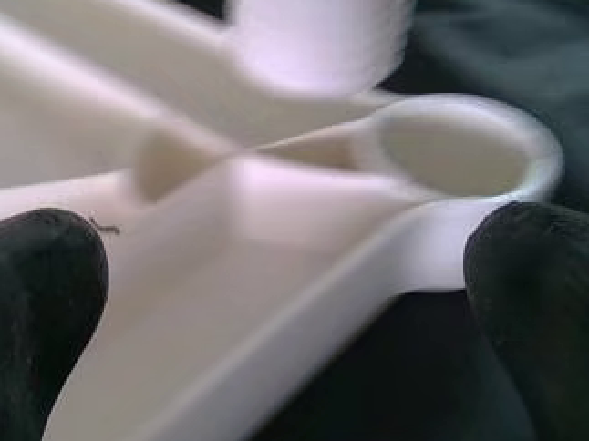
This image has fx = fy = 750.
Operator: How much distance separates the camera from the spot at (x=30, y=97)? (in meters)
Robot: 0.272 m
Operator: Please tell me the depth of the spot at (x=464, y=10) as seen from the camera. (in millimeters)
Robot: 388 mm
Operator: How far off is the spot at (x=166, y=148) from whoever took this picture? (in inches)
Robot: 9.6 in
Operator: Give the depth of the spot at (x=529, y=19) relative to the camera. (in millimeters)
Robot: 385 mm
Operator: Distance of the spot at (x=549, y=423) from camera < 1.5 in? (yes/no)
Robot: No
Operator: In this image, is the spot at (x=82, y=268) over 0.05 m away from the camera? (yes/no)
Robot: Yes
